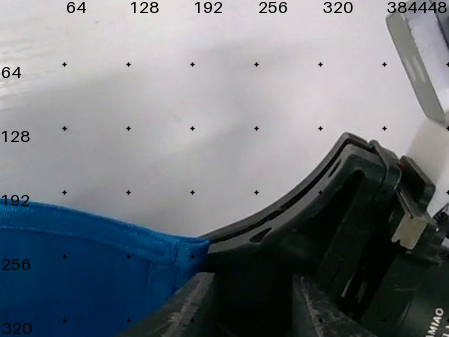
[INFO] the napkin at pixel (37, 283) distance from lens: 15.4 cm
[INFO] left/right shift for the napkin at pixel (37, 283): 7.0 cm left
